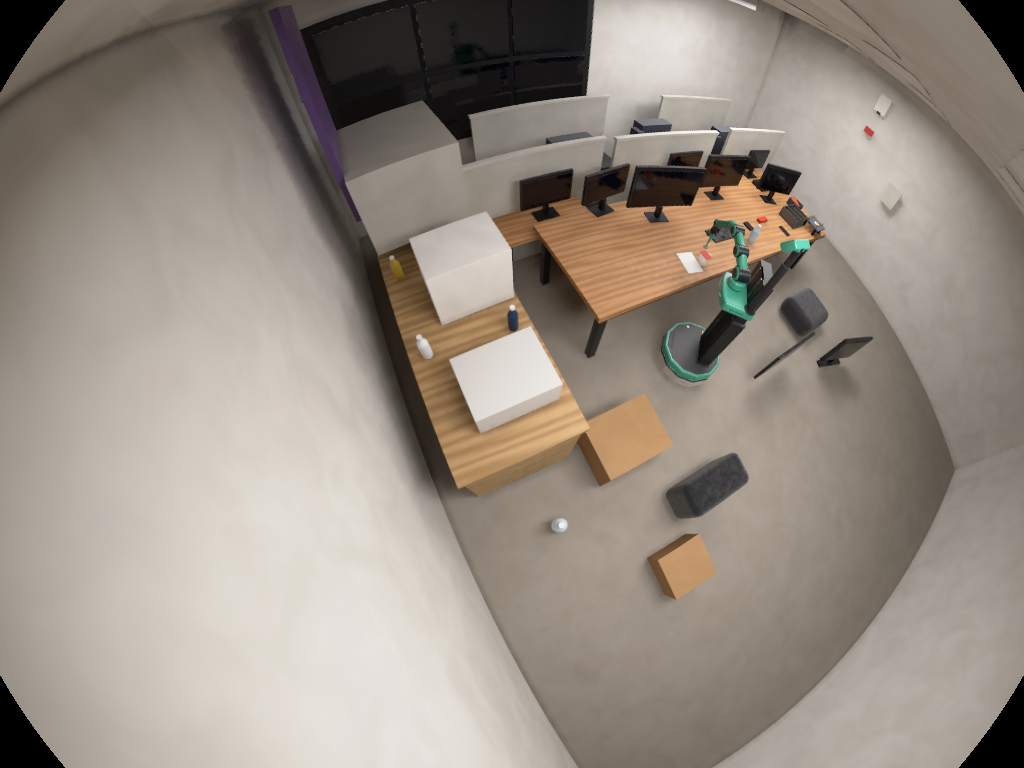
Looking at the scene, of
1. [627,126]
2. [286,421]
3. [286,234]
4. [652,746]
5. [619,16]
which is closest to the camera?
[286,421]

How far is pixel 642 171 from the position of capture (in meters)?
2.26

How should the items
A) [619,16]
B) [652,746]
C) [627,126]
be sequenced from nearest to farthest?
[652,746], [619,16], [627,126]

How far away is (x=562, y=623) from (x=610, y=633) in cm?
39.1

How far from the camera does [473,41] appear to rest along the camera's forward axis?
2131 mm

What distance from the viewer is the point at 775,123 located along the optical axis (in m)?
3.55

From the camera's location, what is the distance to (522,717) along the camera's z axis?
1436mm

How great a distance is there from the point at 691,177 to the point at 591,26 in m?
2.06

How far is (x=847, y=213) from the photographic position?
10.527 ft

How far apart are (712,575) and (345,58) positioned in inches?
198.66

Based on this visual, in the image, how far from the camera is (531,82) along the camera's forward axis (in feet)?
8.94

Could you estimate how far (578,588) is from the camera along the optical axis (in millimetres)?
2339

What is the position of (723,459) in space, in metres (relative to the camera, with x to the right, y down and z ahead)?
(1.576, 0.563, 2.284)

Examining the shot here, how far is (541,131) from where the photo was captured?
10.253ft

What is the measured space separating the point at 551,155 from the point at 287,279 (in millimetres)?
2284

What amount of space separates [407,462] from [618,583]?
1807 millimetres

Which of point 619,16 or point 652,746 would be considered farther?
point 619,16

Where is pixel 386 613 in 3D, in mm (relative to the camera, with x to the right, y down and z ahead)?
(-394, 721, 907)

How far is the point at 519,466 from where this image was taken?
213.0 centimetres

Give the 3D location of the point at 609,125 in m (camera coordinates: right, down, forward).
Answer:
(1.273, -3.374, 3.660)

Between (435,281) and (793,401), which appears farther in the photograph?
(793,401)

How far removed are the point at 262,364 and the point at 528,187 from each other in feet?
7.89
